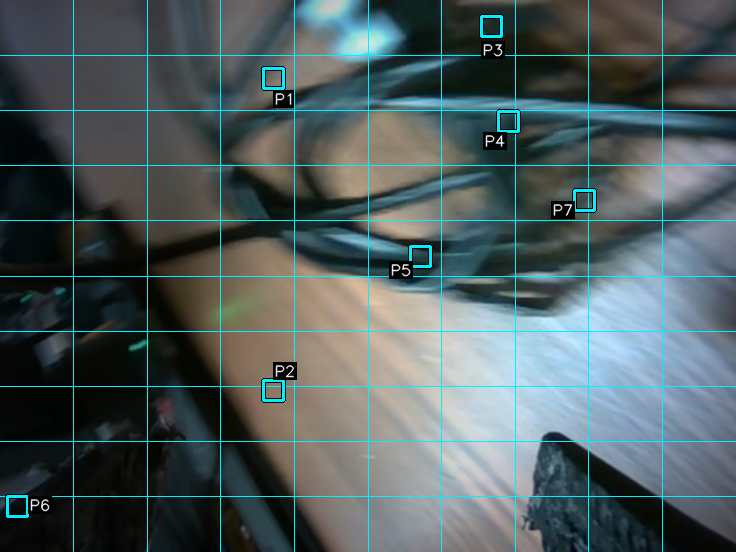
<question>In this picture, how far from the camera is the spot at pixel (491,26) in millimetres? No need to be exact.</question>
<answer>I'd say 117 millimeters.</answer>
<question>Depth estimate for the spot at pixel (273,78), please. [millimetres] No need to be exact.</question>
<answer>Its depth is about 190 millimeters.</answer>
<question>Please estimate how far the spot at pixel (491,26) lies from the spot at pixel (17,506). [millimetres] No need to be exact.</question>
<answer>Estimated: 127 millimeters.</answer>
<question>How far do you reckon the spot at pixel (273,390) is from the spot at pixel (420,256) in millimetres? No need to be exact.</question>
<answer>Around 170 millimeters, point to point.</answer>
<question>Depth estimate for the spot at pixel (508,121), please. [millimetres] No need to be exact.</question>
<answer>Somewhere near 119 millimeters.</answer>
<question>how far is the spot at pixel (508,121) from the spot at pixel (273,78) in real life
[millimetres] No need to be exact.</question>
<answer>I get 107 millimeters.</answer>
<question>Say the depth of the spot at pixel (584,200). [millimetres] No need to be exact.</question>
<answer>Roughly 114 millimeters.</answer>
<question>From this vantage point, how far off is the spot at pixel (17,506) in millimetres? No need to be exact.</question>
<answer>It's roughly 61 millimeters from the lens.</answer>
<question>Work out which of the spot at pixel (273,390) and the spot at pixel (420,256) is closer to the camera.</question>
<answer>That's the spot at pixel (420,256).</answer>
